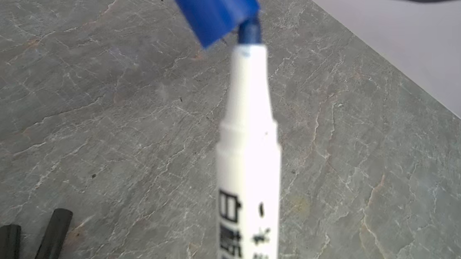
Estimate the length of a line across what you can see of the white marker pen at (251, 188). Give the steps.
Real size ≈ 1.2 cm
Opposite edges: (218, 188), (279, 188)
Size in pixels = 279 - 218 = 61 px
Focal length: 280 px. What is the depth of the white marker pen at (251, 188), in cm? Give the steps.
Distance from the camera = focal length * real size / size in pixels = 280 * 1.2 / 61 = 5.5 cm
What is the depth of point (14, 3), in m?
0.328
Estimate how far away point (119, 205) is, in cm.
23.4
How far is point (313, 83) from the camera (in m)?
0.401
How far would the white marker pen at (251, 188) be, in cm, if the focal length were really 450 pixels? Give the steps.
Distance from the camera = focal length * real size / size in pixels = 450 * 1.2 / 61 = 8.9 cm
